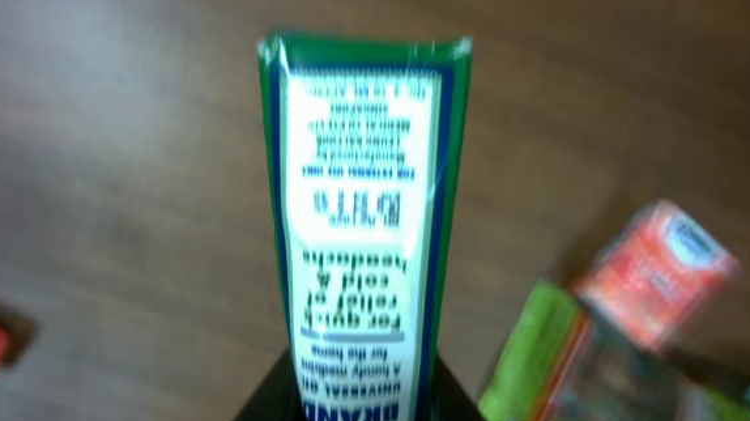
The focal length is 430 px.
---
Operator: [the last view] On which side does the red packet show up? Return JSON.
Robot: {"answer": "right"}
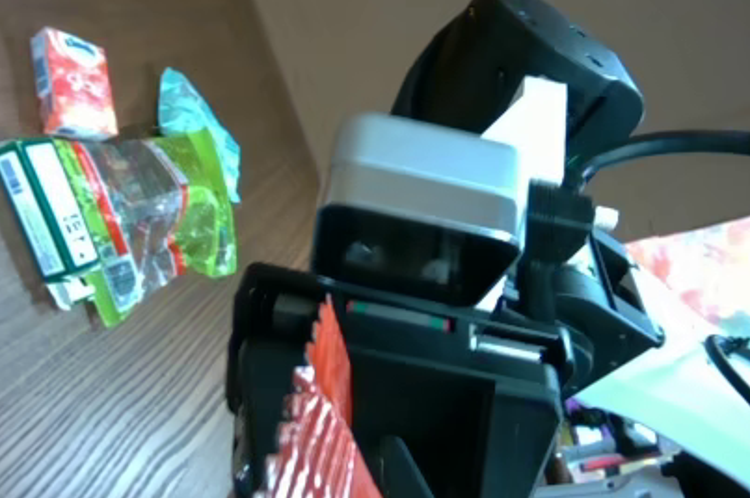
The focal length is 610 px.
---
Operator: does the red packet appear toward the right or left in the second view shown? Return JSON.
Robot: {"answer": "left"}
